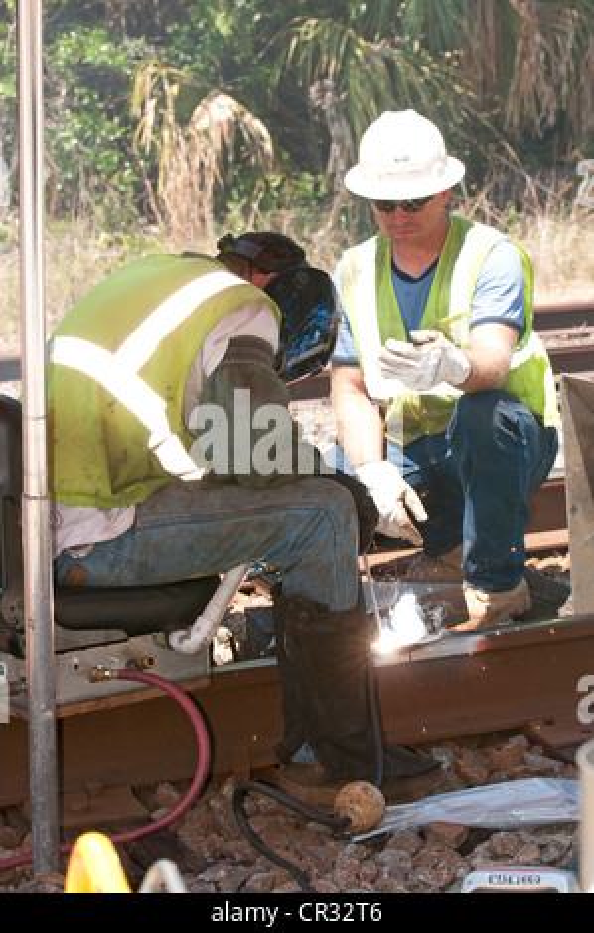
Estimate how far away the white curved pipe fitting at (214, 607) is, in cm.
721.9
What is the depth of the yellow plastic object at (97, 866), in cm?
387.1
